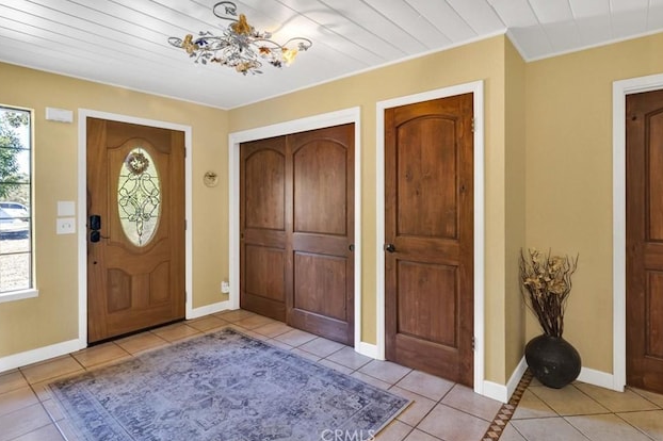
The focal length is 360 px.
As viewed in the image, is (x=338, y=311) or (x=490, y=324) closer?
(x=490, y=324)

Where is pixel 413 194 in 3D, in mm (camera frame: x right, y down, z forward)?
(644, -206, 2823)

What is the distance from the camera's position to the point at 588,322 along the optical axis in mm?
2655

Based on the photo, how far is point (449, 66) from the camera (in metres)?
2.60

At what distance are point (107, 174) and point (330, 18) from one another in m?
2.61

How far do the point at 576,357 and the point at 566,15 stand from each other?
225 centimetres

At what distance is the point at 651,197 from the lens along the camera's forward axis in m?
2.44

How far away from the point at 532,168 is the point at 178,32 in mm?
2741

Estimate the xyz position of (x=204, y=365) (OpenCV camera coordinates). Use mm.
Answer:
(-1038, 1187, 2939)

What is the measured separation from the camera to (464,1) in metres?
1.99

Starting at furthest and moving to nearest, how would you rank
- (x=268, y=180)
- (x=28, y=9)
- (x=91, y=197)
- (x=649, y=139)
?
(x=268, y=180)
(x=91, y=197)
(x=649, y=139)
(x=28, y=9)

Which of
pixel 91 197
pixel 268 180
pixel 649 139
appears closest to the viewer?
pixel 649 139

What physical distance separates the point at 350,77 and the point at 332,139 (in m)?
0.57

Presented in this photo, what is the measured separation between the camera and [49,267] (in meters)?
3.12

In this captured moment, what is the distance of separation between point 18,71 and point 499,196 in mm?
3852

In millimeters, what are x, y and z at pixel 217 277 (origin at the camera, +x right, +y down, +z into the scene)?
(-1384, 696, 4392)

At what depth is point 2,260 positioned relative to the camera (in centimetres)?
292

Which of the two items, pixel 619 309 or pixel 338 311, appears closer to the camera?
pixel 619 309

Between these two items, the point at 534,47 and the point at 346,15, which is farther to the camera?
the point at 534,47

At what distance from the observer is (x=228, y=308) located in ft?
14.7

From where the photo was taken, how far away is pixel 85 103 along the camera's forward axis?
10.8ft

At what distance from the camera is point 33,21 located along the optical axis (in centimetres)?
222

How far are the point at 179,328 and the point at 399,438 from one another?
2688 mm
